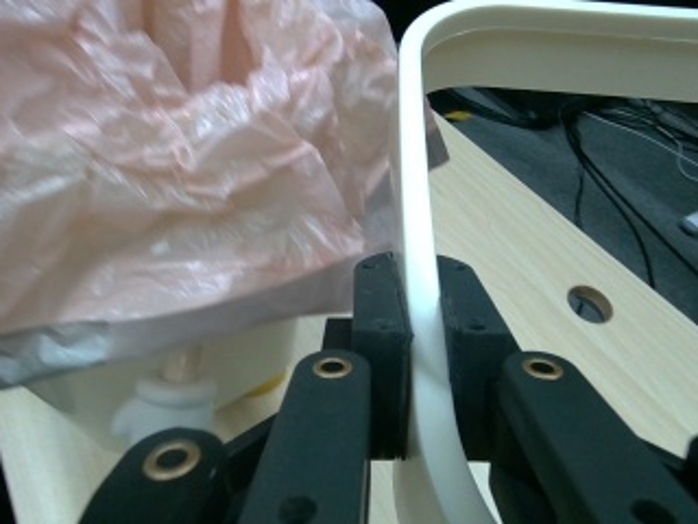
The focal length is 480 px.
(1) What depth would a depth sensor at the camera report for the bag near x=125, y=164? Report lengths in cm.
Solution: around 12.5 cm
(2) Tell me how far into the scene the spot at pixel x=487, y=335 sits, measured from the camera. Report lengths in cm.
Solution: around 7.4 cm
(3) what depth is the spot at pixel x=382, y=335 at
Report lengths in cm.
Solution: around 7.6 cm
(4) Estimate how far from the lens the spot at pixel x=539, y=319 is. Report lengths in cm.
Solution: around 47.6 cm
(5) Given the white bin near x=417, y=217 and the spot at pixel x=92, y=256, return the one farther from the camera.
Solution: the spot at pixel x=92, y=256
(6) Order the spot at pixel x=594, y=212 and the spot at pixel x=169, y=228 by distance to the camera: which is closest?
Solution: the spot at pixel x=169, y=228
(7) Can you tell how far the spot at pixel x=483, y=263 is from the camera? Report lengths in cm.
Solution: around 51.8 cm
